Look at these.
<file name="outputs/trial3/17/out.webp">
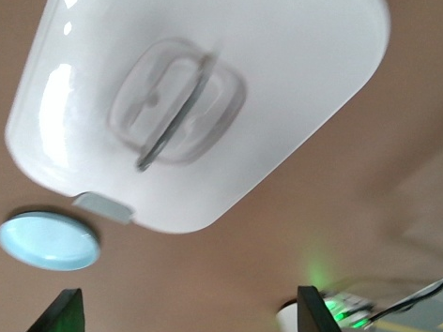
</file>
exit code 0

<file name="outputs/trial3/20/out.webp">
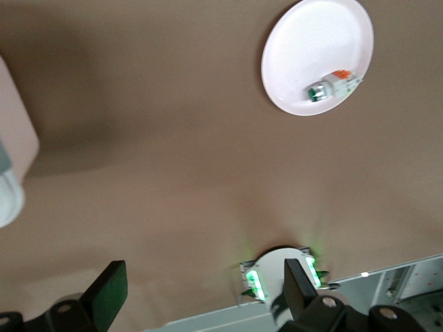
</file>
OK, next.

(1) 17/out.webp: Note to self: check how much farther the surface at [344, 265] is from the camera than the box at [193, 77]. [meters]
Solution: about 0.495 m
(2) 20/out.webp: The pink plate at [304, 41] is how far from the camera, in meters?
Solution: about 0.420 m
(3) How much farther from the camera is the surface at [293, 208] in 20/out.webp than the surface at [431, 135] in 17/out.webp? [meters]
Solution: 0.090 m
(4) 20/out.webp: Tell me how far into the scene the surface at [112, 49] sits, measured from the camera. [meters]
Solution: about 0.382 m
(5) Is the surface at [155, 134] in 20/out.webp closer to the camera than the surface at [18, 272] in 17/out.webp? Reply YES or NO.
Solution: YES
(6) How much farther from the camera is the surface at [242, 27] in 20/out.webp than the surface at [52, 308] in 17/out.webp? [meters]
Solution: 0.265 m
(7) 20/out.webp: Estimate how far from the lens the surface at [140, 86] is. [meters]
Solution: about 0.416 m
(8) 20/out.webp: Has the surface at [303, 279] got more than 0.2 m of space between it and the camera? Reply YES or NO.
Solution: NO
